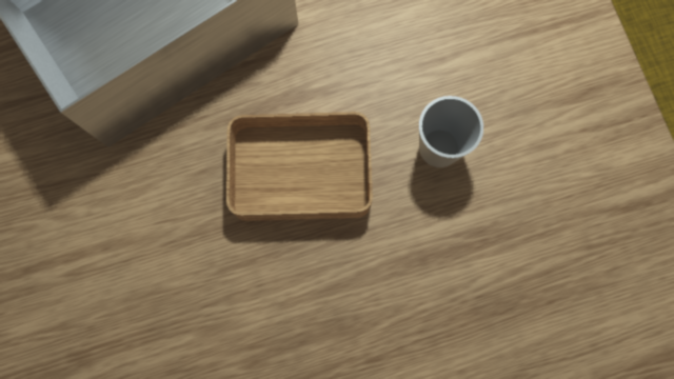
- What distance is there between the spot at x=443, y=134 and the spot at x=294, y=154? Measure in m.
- ~0.17 m.
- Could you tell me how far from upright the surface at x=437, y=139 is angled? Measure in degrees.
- ~90 degrees.
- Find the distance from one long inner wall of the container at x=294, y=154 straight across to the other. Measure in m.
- ~0.10 m.
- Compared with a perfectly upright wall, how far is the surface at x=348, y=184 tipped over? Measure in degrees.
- ~90 degrees.
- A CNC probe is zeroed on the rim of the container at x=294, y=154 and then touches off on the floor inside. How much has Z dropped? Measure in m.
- ~0.04 m.
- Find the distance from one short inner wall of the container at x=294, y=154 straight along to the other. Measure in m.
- ~0.15 m.
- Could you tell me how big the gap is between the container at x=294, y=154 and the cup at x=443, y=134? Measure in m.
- ~0.05 m.
